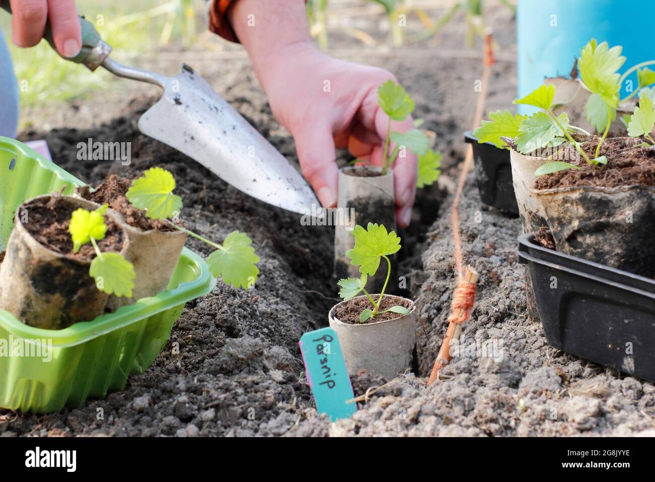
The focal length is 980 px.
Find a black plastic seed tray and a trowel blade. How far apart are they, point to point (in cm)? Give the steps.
Black plastic seed tray: pixel (493, 174), depth: about 72.2 cm
Trowel blade: pixel (224, 142), depth: about 73.8 cm
Offset across the image: about 20.1 cm
Depth offset = 73.8 - 72.2 = 1.6 cm
Total distance = sqrt(offset across the image^2 + depth offset^2) = sqrt(20.1^2 + 1.6^2) = 20.2 cm
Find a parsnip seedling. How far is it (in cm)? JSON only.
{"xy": [170, 204], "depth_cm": 50.6}
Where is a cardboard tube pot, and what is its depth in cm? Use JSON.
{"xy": [528, 212], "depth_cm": 57.8}
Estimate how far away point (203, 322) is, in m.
0.600
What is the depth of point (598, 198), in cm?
52.0
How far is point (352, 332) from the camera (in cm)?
57.4
